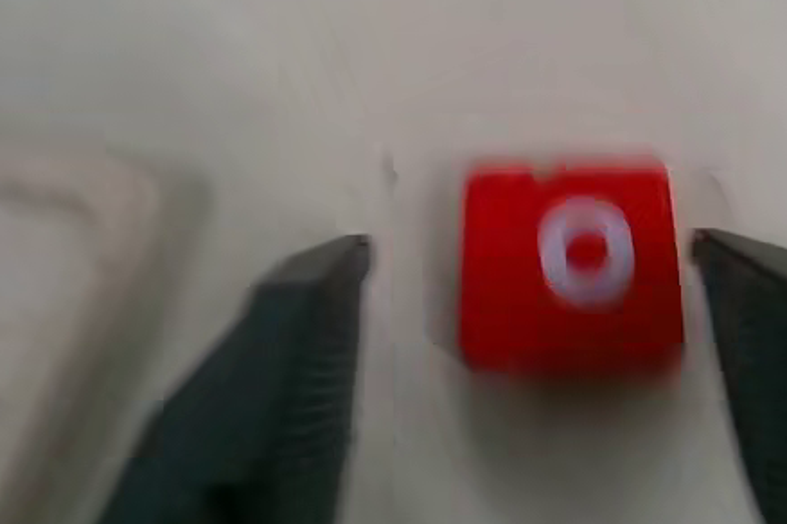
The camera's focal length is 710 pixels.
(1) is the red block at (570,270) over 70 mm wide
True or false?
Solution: False.
